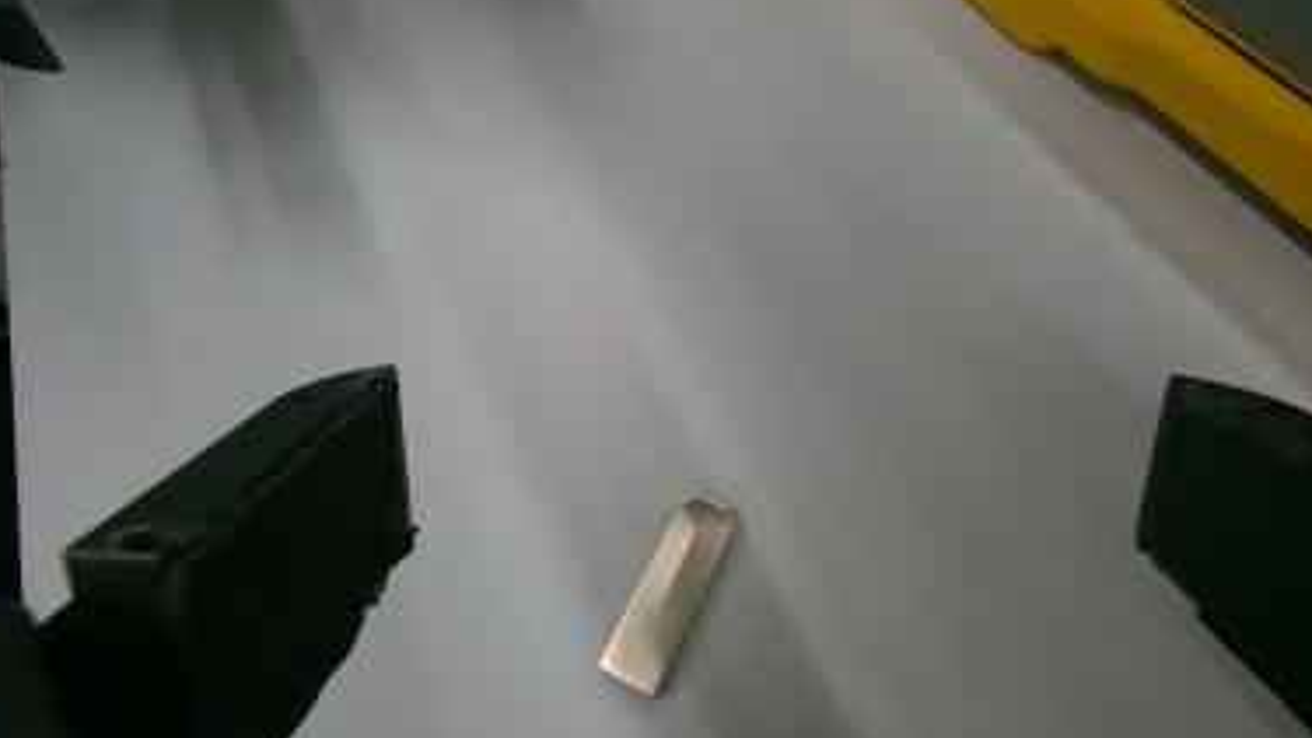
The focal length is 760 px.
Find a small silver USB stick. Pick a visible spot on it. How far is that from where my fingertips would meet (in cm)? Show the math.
Where the fingertips would meet: pixel (755, 379), depth: about 11.2 cm
Small silver USB stick: pixel (669, 599), depth: about 14.7 cm
Forward = object depth - fingertip depth = 14.7 - 11.2 = 3.5 cm
Right of the fingertips: about -1.4 cm
Down from the fingertips: about 4.5 cm
Total distance = sqrt(forward^2 + right^2 + down^2) = sqrt(3.5^2 + (-1.4)^2 + 4.5^2) = 5.9 cm
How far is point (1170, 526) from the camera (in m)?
0.085
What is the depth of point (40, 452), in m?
0.185
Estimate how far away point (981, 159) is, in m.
0.194
